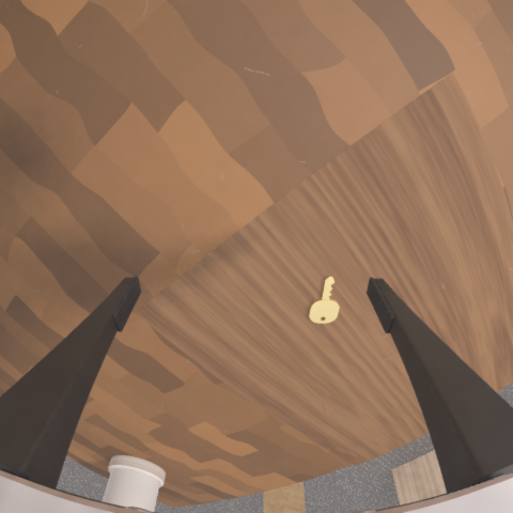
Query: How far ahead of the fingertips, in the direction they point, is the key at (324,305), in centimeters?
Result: 8.2
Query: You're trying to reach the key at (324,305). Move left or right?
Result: right
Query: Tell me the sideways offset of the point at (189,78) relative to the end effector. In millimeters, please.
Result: left: 38
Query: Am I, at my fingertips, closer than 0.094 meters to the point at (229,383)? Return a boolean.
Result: False
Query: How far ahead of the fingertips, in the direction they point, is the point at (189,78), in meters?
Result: 0.085
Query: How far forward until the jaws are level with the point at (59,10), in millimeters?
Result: 85
